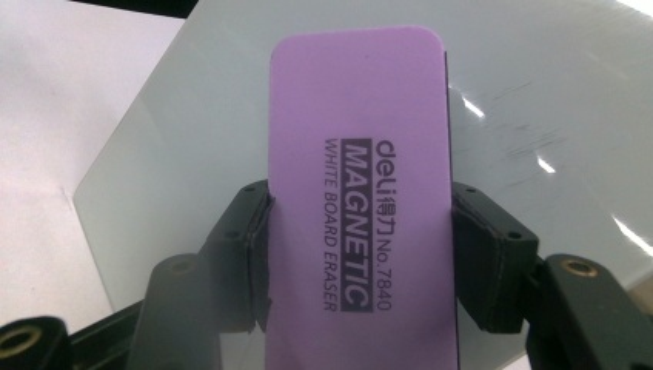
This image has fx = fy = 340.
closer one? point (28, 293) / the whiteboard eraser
whiteboard eraser
